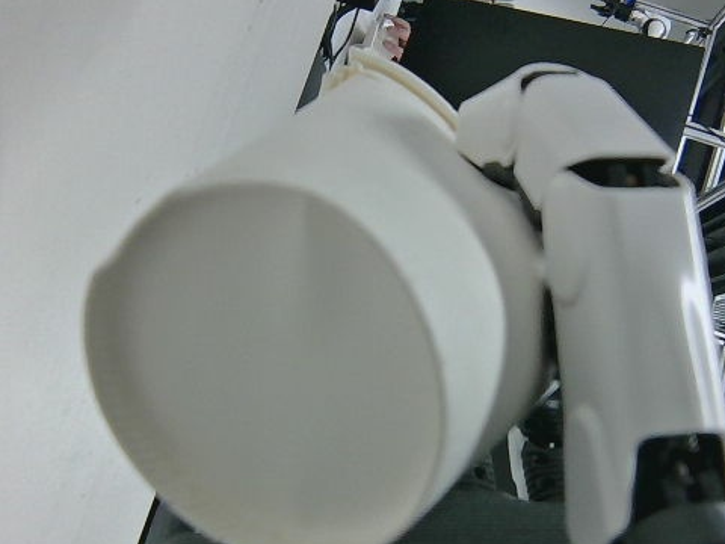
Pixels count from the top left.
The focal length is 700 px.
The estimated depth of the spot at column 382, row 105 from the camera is 11.4 cm.
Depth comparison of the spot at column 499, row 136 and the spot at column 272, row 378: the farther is the spot at column 499, row 136.
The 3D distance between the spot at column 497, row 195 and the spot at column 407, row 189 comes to 1.9 cm.
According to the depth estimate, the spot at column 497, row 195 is 10.4 cm from the camera.
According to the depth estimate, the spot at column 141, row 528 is 46.7 cm from the camera.
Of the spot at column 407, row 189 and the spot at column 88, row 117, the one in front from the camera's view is the spot at column 407, row 189.
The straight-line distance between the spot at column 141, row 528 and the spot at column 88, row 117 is 31.1 cm.
